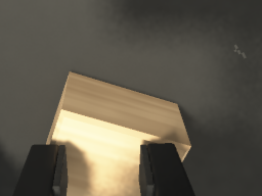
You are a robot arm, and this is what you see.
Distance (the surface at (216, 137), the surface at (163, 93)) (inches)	1
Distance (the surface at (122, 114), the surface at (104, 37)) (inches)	1
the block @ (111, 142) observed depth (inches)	4
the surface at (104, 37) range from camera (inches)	4
